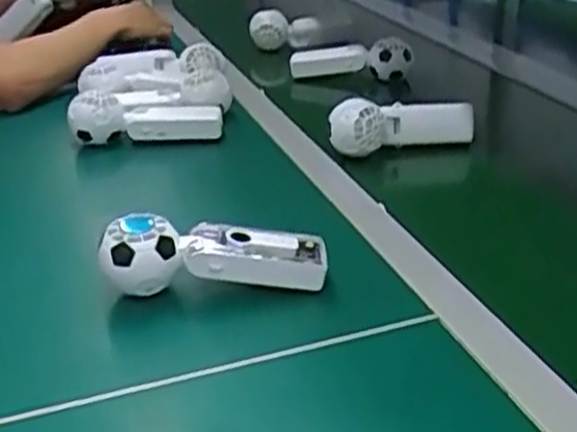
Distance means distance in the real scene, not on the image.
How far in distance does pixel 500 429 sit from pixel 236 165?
0.56m

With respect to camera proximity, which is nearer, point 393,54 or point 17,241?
point 17,241

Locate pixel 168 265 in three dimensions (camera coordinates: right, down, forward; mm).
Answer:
(-92, 38, 602)

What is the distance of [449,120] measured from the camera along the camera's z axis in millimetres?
904

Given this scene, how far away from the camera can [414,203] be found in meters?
0.93

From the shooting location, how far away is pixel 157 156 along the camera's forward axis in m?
0.93

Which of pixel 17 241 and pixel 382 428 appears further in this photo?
pixel 17 241

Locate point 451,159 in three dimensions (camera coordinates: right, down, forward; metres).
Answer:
(0.193, -0.066, 0.914)

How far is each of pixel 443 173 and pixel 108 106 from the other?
397 mm

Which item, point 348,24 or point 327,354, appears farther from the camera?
point 348,24

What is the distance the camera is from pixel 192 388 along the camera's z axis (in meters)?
0.52

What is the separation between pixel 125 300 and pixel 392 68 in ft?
2.12

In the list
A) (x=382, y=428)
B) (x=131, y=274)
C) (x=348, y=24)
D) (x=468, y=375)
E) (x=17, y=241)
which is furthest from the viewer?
(x=348, y=24)

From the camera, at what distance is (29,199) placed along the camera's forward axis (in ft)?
2.87

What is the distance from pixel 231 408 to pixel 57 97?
71.9 centimetres

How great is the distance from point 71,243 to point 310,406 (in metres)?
0.51

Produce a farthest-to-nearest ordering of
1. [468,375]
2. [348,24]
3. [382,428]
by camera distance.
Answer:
[348,24] > [468,375] > [382,428]

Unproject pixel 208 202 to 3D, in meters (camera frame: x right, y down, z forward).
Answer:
(-0.101, -0.018, 0.993)

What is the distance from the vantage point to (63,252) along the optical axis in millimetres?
906

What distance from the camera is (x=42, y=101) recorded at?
1.10 m

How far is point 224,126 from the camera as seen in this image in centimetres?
95.5

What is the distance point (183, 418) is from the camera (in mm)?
490

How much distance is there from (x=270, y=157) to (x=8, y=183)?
12.13 inches
